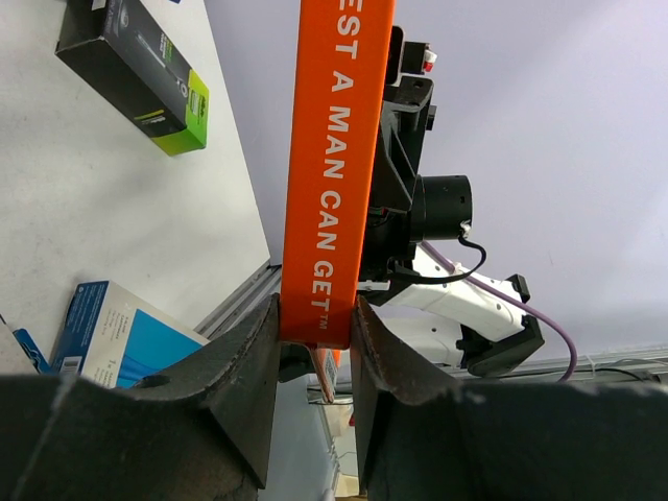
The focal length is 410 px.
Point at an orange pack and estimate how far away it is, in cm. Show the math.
Position in the image: (344, 33)
Edge pixels: (290, 168), (370, 175)
Span in the image = √((370 − 290)² + (175 − 168)²) = 80 px
True span ≈ 2.4 cm
Distance = focal length × true span / span in the image = 410 × 2.4 / 80 = 12.3 cm
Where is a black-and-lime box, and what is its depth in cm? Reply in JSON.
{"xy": [112, 42], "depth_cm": 38.8}
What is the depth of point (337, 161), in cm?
12.2
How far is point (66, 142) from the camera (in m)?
0.385
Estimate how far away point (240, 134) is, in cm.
84.7
